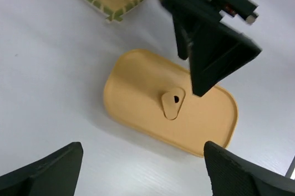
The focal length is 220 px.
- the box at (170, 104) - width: 0.104 m
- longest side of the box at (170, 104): 0.190 m
